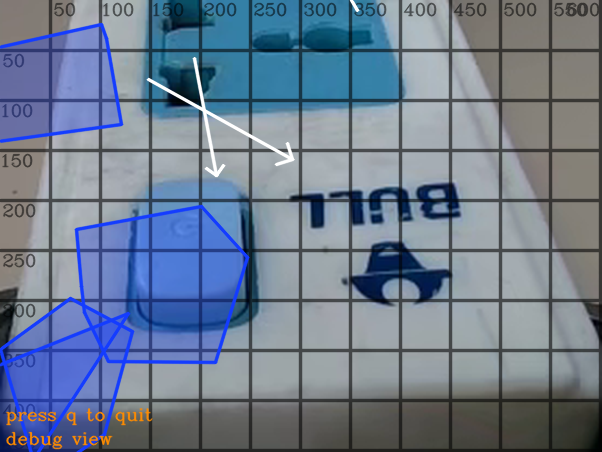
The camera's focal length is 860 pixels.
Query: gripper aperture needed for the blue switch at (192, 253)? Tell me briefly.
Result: 0.5 inches
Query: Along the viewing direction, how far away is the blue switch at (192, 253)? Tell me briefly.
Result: Estimated at 3.3 inches.
